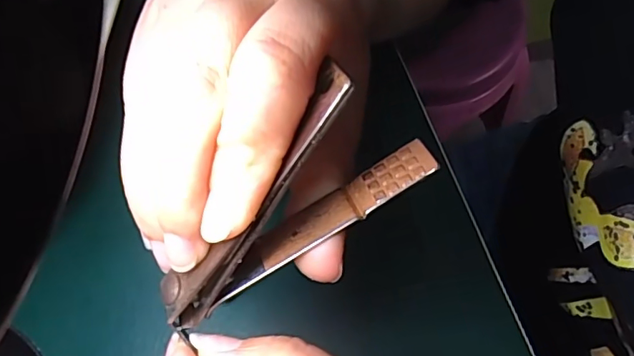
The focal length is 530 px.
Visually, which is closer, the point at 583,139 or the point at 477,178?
the point at 583,139

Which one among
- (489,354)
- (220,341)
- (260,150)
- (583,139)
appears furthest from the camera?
(489,354)

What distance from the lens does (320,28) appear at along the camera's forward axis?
0.378 feet

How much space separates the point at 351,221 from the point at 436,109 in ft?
1.86

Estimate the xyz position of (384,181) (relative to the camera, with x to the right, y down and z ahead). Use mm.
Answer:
(18, 1, 137)

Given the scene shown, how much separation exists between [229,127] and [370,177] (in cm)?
4.3

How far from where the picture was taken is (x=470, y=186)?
1.440ft

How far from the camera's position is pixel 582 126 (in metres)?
0.22

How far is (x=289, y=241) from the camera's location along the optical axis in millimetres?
139

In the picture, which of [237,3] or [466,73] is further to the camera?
[466,73]

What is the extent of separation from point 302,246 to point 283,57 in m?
0.05

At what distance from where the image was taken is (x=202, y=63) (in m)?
0.12

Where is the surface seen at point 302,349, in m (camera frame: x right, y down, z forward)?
(-0.004, 0.043, 0.131)

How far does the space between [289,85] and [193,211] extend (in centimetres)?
3.7

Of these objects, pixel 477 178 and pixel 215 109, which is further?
pixel 477 178

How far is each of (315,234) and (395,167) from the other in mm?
27

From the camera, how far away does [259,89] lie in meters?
0.11

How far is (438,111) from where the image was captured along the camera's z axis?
679 millimetres

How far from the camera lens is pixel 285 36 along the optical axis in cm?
11.2

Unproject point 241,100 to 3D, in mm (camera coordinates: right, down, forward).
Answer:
(-16, -17, 113)

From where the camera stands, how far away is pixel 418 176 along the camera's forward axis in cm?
13.4

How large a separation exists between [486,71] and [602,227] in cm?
48.7

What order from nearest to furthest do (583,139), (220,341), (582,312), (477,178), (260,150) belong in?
(260,150), (220,341), (583,139), (582,312), (477,178)
